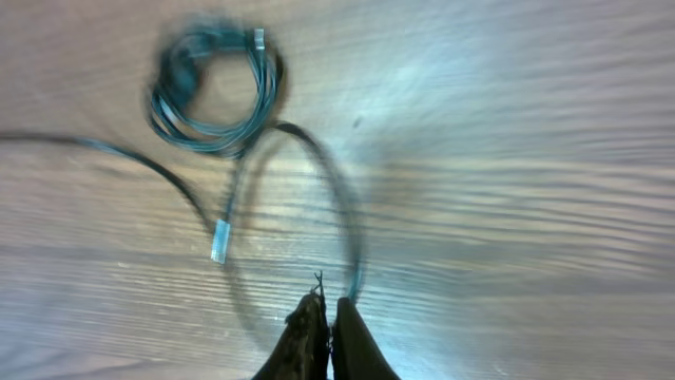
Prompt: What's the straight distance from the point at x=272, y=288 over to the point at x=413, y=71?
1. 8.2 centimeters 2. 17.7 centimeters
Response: 2. 17.7 centimeters

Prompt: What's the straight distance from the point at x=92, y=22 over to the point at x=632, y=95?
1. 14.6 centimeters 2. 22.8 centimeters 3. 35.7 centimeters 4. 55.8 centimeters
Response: 3. 35.7 centimeters

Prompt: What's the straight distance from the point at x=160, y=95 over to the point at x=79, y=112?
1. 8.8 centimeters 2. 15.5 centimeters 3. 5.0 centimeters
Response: 1. 8.8 centimeters

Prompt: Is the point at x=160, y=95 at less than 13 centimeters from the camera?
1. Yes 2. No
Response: 2. No

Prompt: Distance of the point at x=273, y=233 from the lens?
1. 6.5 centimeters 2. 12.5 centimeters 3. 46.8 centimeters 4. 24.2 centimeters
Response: 4. 24.2 centimeters

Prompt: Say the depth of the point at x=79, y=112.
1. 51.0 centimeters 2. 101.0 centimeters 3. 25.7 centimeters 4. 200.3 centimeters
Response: 3. 25.7 centimeters

